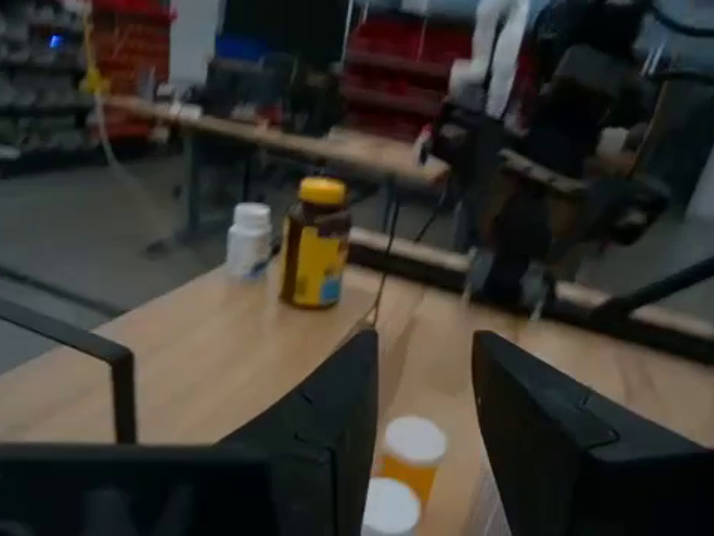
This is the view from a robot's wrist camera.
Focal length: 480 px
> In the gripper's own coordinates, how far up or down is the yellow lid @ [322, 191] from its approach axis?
3.8 cm down
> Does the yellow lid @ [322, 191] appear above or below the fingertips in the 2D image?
above
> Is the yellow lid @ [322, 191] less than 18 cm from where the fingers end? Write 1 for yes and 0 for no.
0
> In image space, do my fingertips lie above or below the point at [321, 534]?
above
